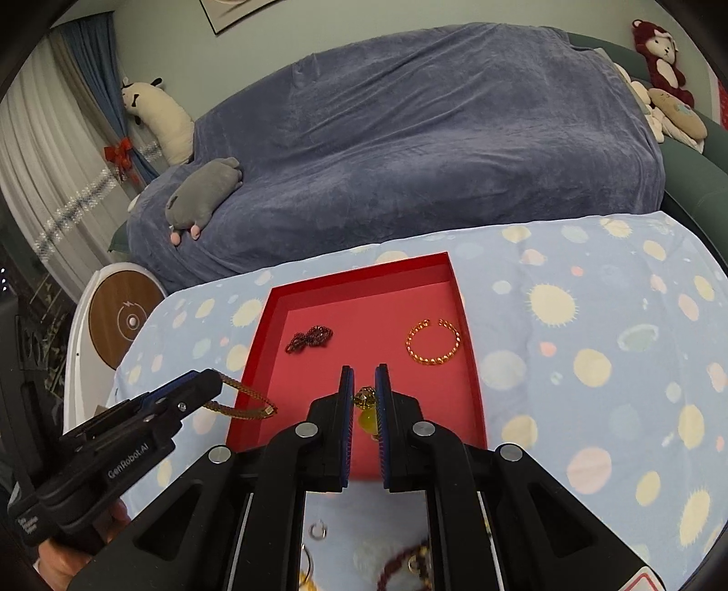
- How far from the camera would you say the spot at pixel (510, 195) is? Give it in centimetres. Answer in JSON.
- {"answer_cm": 70.6}
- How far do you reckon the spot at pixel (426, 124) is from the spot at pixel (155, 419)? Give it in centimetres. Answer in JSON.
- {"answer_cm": 111.8}
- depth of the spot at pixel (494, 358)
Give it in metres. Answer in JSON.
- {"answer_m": 0.267}
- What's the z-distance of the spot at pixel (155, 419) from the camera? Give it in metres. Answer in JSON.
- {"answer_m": 0.096}
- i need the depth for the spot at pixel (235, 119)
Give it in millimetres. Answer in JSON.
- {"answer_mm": 1130}
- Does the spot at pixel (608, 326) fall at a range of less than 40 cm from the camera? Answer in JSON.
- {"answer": true}
